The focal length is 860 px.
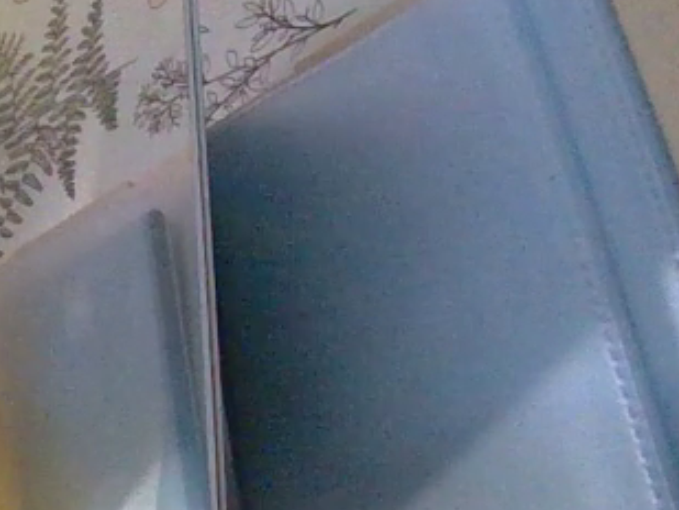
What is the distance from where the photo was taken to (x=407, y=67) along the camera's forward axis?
0.419 feet

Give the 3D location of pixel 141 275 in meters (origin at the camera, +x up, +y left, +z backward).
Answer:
(-0.004, 0.035, -0.150)

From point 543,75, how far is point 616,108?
0.011 metres

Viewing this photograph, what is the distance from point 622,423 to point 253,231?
6.4 cm

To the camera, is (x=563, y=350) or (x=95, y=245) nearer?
(x=563, y=350)

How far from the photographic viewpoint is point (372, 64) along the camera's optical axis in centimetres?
13.2

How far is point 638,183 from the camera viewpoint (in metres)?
0.102

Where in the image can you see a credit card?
(203,242)

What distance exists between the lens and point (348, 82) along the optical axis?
134 millimetres

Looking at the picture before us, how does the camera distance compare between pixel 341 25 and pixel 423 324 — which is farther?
pixel 341 25

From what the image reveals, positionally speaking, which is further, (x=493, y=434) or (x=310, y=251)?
(x=310, y=251)

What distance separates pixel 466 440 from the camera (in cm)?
10.8

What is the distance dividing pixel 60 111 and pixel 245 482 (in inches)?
4.70

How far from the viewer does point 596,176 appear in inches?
4.12

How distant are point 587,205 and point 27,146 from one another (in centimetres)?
15.6

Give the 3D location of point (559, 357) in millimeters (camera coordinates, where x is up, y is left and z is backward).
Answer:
(-12, -25, -102)

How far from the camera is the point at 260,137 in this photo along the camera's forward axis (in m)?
0.141

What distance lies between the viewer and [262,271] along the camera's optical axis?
134 millimetres
